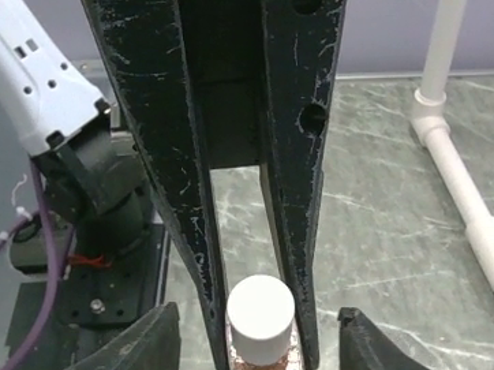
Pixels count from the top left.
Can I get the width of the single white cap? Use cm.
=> 1.8 centimetres
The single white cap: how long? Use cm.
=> 2.6 centimetres
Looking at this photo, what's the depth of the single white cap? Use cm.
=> 16.5 centimetres
